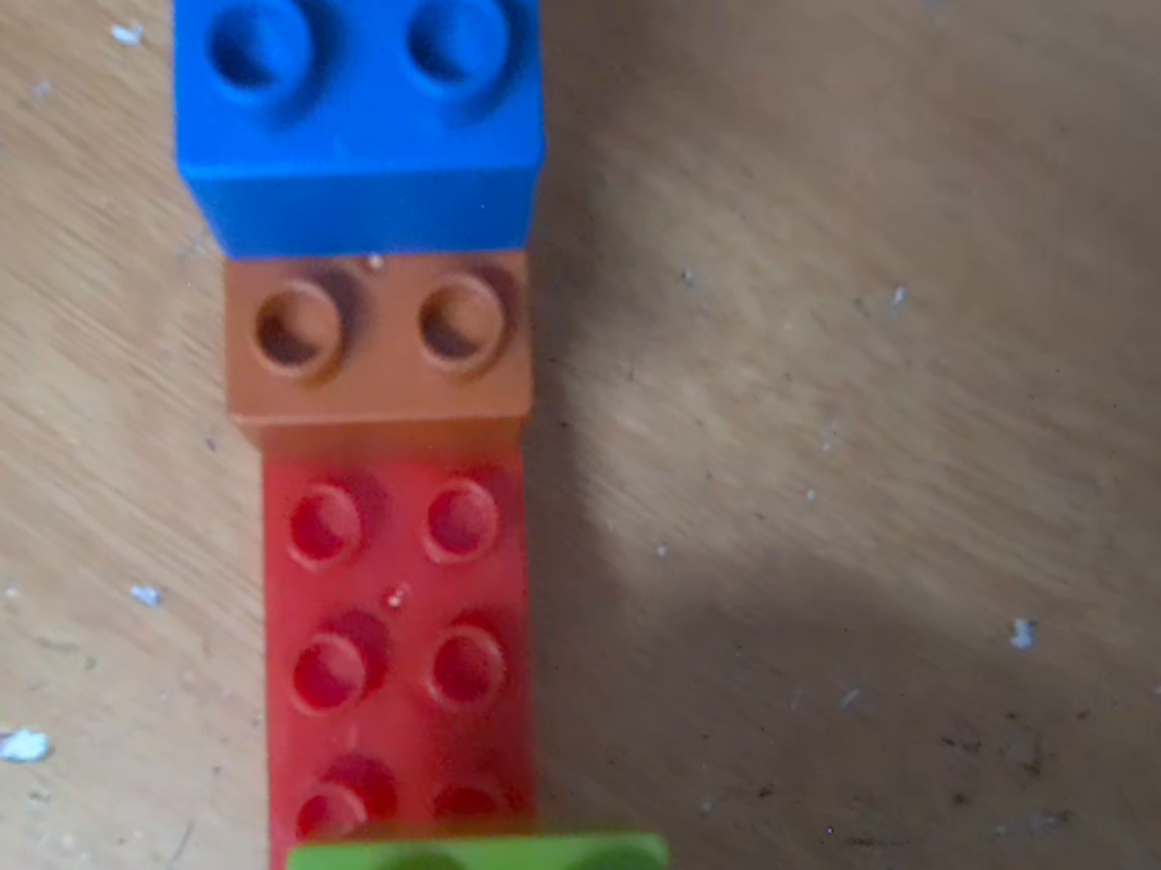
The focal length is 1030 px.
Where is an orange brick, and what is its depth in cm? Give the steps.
Pixel: (377, 348)
Edge pixels: (225, 361), (530, 350)
Apparent size = √((530 - 225)² + (361 - 350)²) = 305 px
True size ≈ 3.1 cm
Distance from the camera = focal length · true size / apparent size = 1030 · 3.1 / 305 = 10.5 cm
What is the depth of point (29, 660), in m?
0.140
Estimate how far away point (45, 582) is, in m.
0.141
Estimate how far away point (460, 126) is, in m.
0.089
